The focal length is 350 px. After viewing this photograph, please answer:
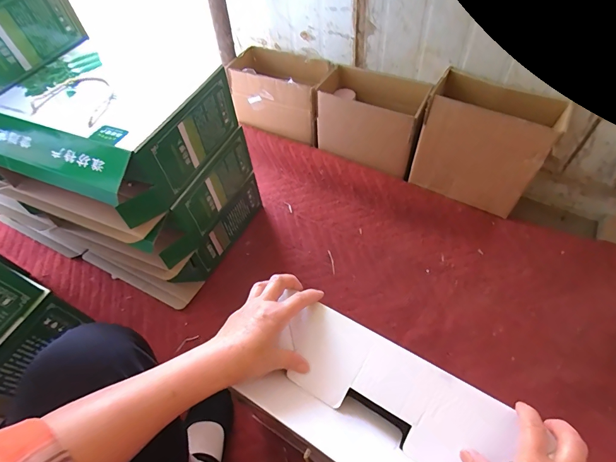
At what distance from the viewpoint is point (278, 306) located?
1.306ft

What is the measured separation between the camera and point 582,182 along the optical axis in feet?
2.928

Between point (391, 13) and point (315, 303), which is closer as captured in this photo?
point (315, 303)

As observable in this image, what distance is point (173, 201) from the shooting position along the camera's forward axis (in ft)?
2.131

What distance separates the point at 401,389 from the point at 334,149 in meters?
0.794

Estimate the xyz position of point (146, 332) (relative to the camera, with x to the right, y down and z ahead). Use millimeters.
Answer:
(-366, 230, 797)

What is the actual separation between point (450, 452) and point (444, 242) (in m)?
0.595

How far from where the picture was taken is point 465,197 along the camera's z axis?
0.888 metres

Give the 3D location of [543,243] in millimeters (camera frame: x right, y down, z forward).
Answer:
(554, 29, 826)

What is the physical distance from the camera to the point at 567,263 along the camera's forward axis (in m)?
0.798

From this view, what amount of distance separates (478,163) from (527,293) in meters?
0.332

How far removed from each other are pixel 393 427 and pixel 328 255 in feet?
1.761

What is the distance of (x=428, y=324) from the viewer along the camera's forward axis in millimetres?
767

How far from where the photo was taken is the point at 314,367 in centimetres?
41.5

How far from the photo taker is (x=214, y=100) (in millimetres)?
666

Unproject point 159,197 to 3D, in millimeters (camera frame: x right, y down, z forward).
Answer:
(-265, -60, 625)

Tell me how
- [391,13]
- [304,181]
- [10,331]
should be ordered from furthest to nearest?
[304,181] → [391,13] → [10,331]

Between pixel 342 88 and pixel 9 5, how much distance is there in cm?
73.5

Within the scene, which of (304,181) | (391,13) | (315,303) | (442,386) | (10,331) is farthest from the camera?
(304,181)

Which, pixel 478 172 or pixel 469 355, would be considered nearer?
pixel 469 355

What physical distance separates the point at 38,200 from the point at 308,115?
668 millimetres

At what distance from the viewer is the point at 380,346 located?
0.402 metres

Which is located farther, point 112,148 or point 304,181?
point 304,181
